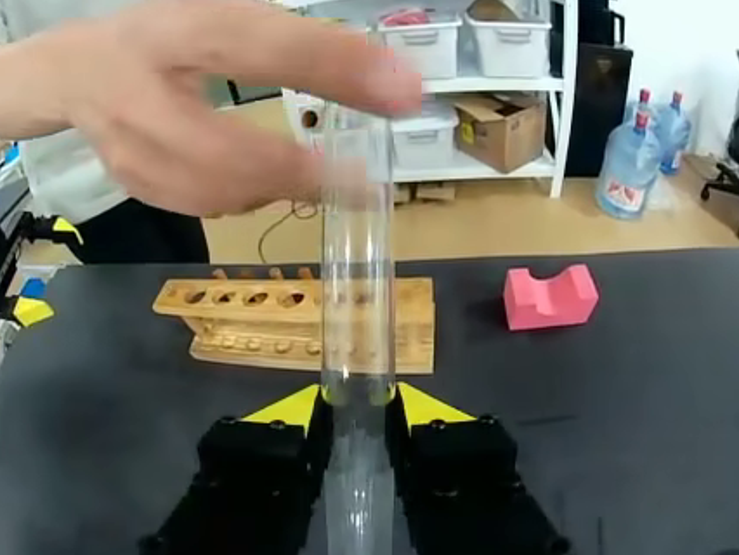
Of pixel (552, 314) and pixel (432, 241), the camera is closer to pixel (552, 314).
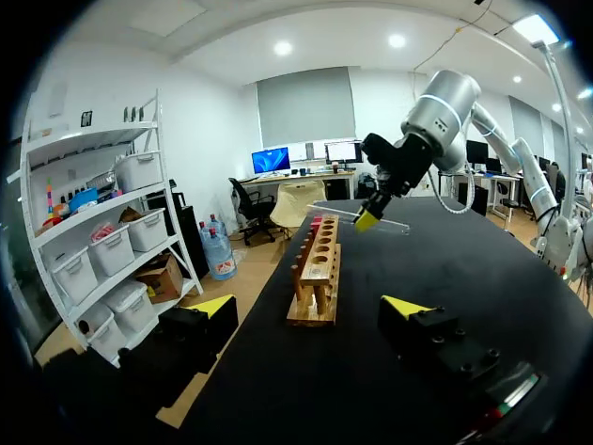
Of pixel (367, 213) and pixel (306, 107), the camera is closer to pixel (367, 213).
